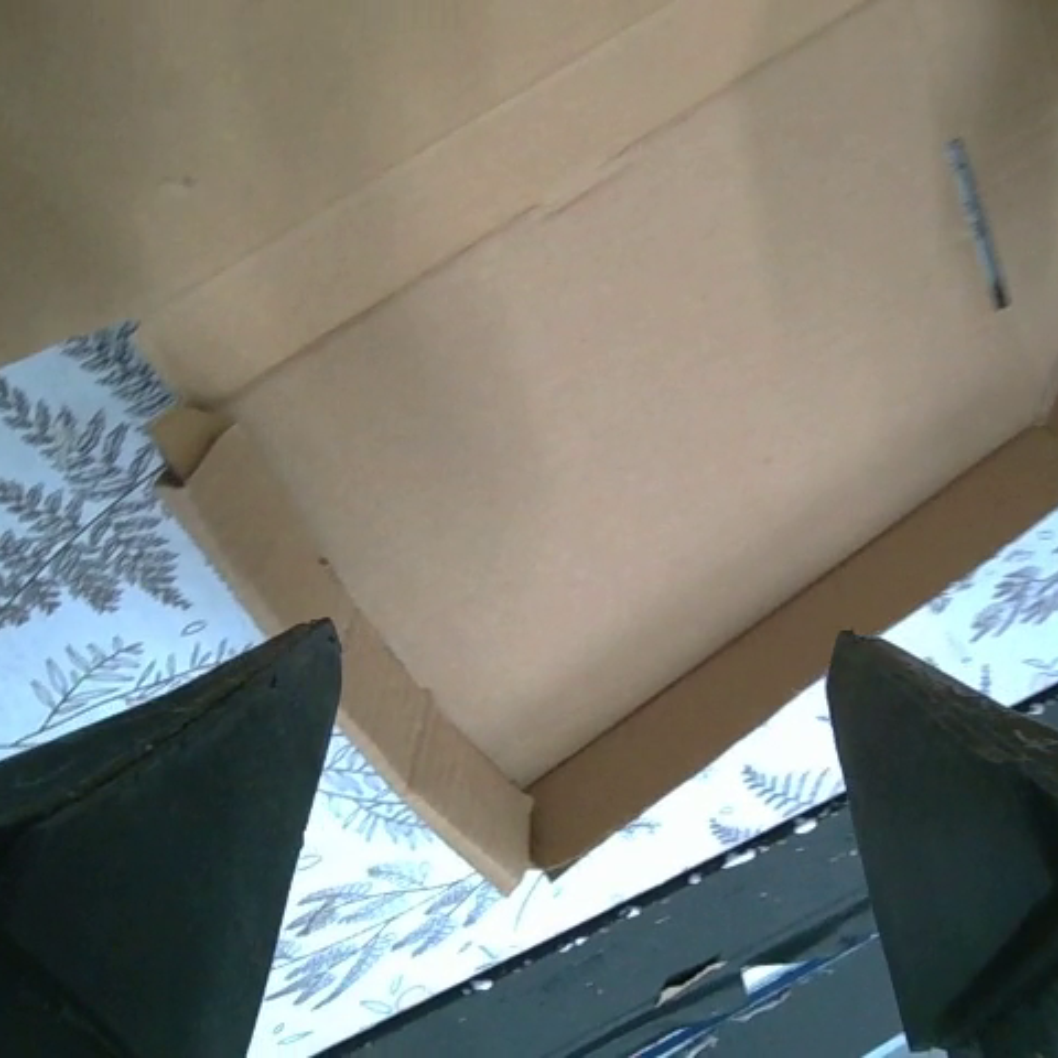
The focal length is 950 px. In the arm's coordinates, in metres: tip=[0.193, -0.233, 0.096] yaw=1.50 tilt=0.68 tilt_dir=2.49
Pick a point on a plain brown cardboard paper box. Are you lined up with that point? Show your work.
Plain brown cardboard paper box: pixel (532, 254)
Where the gripper would land, going straight down: (433, 510)
Gap right in the picture ≈ 0.025 m
Gap up in the picture ≈ 0.058 m
Picture right, in the arm's axes = (cos(yaw), sin(yaw)) = (cos(1.50), sin(1.50)) = (0.071, 0.997)
Picture up, in the arm's axes = (-sin(yaw), cos(yaw)) = (-0.997, 0.071)
Move = gap right × picture right + gap up × picture up = 0.025 × (0.071, 0.997) + 0.058 × (-0.997, 0.071) = (-0.056, 0.029) m
New position = tip + move = (0.193, -0.233) + (-0.056, 0.029) = (0.137, -0.204) m
Length of the move = √((-0.056)² + 0.029²) = 0.063 m
Lined up (within 0.02 m)? 0.063 ≥ 0.02, so no
